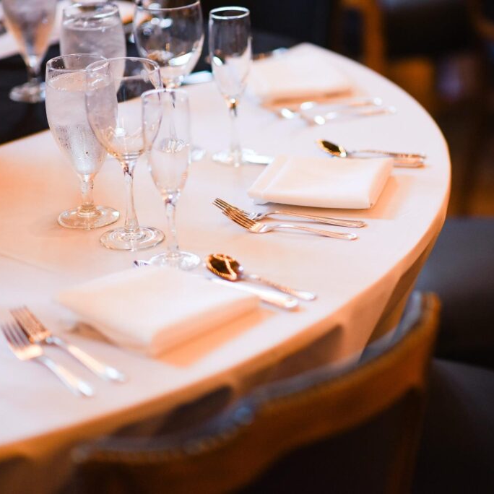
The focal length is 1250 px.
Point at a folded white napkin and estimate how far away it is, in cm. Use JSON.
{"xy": [154, 306], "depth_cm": 120.3}
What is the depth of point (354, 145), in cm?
160.1
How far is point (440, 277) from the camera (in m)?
1.79
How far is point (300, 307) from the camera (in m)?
1.24
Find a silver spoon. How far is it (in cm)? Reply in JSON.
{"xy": [237, 273], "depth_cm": 128.9}
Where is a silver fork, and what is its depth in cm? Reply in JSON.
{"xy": [299, 215], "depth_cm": 140.8}
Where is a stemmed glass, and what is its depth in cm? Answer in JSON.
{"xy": [123, 133], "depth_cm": 132.4}
